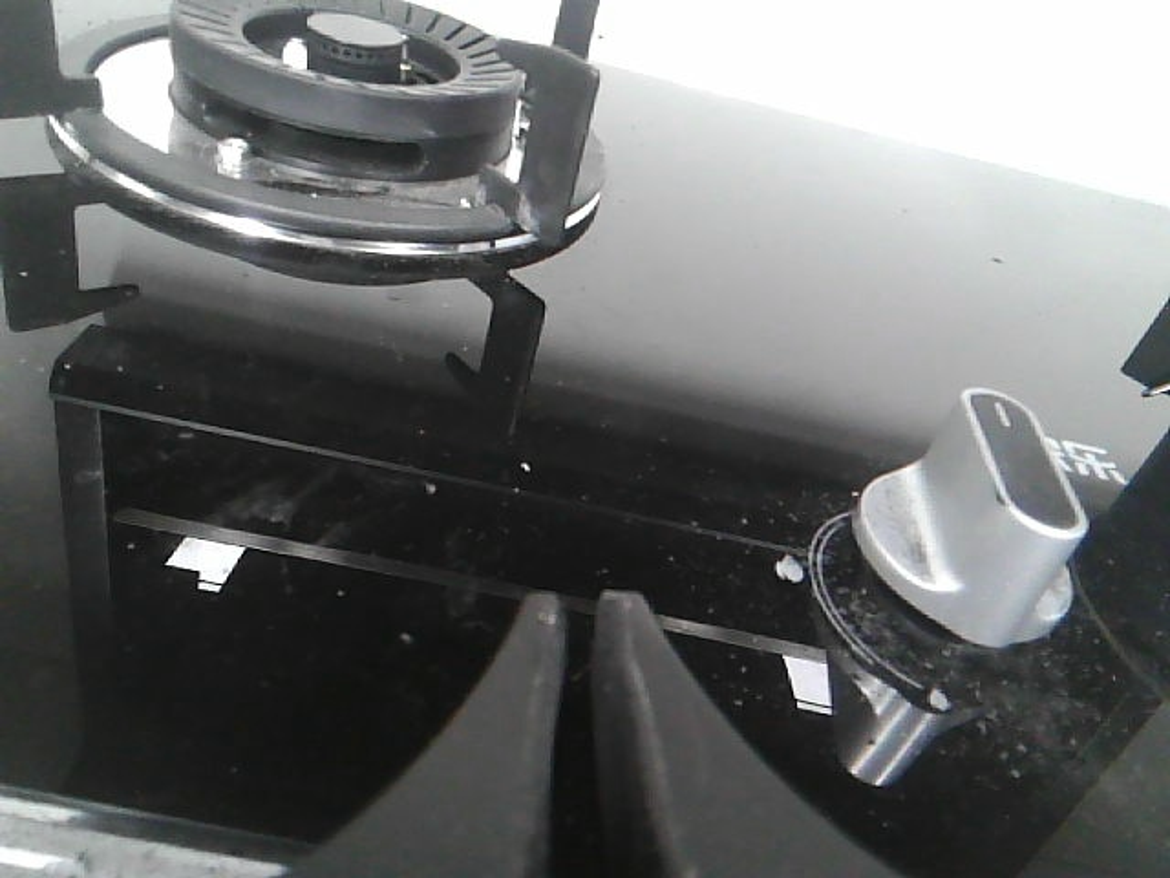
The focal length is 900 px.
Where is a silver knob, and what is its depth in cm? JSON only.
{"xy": [973, 531], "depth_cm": 16.8}
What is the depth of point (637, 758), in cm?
7.8
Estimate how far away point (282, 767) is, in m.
0.133
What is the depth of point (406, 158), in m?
0.287
